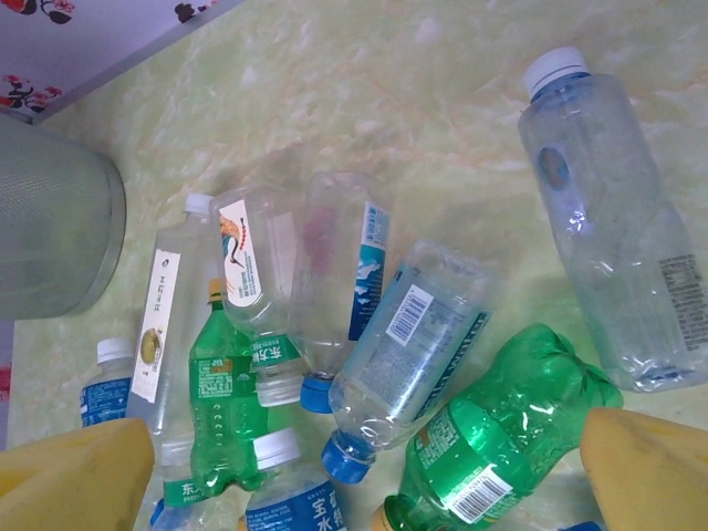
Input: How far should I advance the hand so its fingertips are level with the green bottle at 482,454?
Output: 8.6 cm
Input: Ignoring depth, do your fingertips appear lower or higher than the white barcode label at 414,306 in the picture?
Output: Lower
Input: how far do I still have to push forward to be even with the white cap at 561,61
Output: 19.0 cm
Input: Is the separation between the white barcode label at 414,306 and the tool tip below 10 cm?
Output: No
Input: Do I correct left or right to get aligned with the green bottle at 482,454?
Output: Right
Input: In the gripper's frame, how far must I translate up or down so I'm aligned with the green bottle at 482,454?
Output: 10.2 cm down
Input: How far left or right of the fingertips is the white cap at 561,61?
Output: 11.0 cm right
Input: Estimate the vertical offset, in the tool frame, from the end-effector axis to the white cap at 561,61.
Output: 7.6 cm up
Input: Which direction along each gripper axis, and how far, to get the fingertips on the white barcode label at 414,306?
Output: 3.0 cm right / 5.1 cm down / 14.2 cm forward
